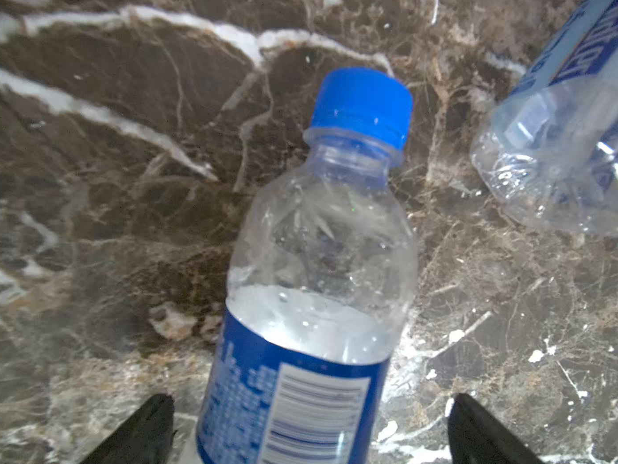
Does the small blue-capped bottle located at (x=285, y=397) need to move down or up in the image so that it reaches the blue cap located at (x=365, y=103)?
A) up B) down
A

Tell me: which way should the gripper move sideways to avoid the blue cap located at (x=365, y=103), left or right?
A) left B) right
A

